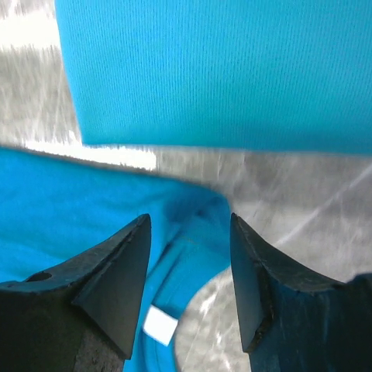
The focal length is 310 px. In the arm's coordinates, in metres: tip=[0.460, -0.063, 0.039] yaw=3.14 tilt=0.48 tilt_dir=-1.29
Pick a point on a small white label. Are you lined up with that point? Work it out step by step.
Small white label: at (157, 325)
Spot straight below the gripper: (197, 200)
Gap right in the image ≈ -0.028 m
Gap up in the image ≈ -0.100 m
Image right, in the arm's axes = (cos(yaw), sin(yaw)) = (cos(3.14), sin(3.14)) = (-1.000, 0.002)
Image up, in the arm's axes = (-sin(yaw), cos(yaw)) = (-0.002, -1.000)
Move = gap right × image right + gap up × image up = -0.028 × (-1.000, 0.002) + (-0.100) × (-0.002, -1.000) = (0.028, 0.100) m
Target = tip + move = (0.460, -0.063) + (0.028, 0.100) = (0.488, 0.037) m
Length of the move = √(0.028² + 0.100²) = 0.104 m
Lined up (within 0.02 m)? 0.104 ≥ 0.02, so no
